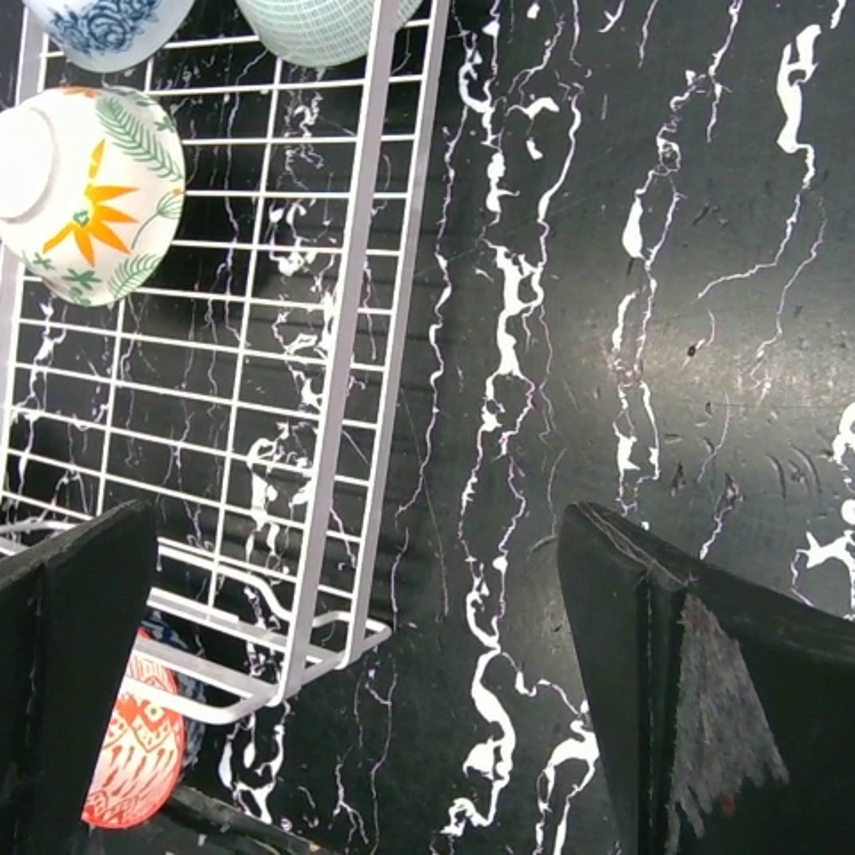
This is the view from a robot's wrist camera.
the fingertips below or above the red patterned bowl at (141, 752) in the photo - Above.
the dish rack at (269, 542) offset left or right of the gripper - Left: 2.4 inches.
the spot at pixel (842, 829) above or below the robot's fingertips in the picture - Below.
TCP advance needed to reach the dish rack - 4.8 inches.
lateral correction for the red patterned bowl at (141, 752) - Left.
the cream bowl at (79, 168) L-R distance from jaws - Left: 5.4 inches.
